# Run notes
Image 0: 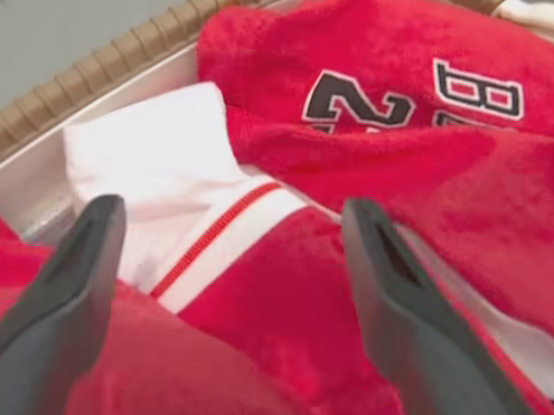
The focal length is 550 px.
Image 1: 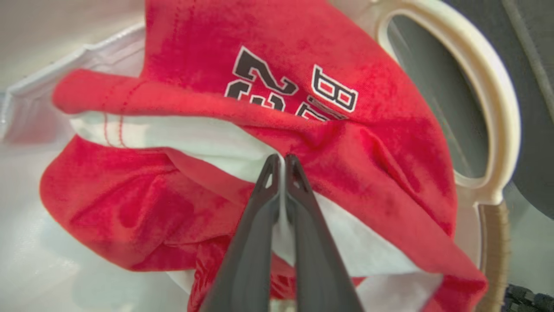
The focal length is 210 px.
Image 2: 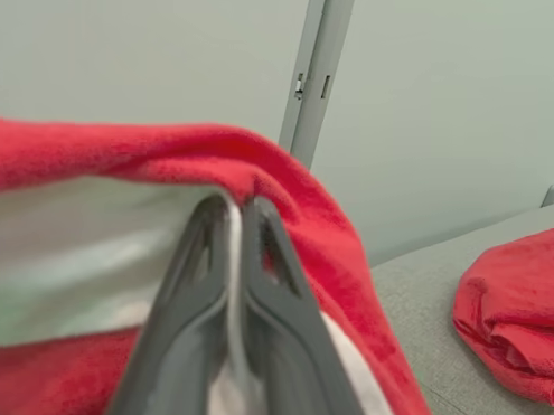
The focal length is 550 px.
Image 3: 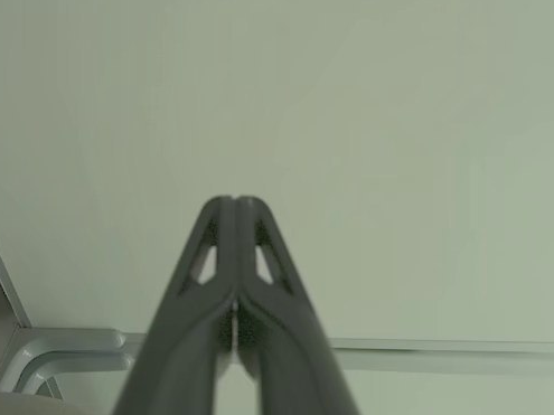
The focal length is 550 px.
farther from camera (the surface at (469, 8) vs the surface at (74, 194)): The surface at (74, 194).
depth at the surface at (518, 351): 89.7 cm.
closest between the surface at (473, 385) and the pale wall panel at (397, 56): The pale wall panel at (397, 56).
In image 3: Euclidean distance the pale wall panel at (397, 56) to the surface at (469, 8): 7.9 cm.
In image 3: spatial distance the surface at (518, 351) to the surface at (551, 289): 14.8 cm.
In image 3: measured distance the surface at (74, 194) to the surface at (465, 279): 54.5 cm.
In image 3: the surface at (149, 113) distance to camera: 62.4 cm.
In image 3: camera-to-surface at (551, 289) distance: 80.0 cm.
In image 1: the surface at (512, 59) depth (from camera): 19.9 cm.
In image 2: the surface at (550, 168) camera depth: 143.9 cm.
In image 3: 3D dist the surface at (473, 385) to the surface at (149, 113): 68.1 cm.
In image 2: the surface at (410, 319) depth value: 53.4 cm.
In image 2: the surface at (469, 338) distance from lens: 49.4 cm.
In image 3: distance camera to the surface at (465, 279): 79.2 cm.
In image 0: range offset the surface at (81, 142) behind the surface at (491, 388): 8.4 cm.
